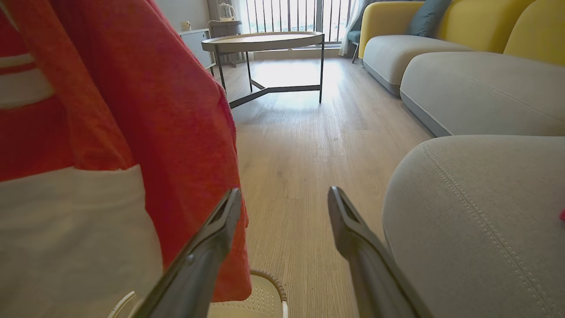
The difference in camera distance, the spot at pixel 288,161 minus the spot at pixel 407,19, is -3.6 ft.
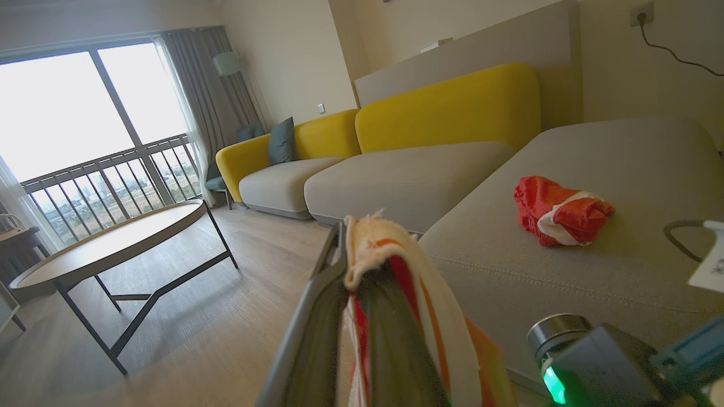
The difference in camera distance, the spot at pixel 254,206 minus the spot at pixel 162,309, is 3.5 ft.
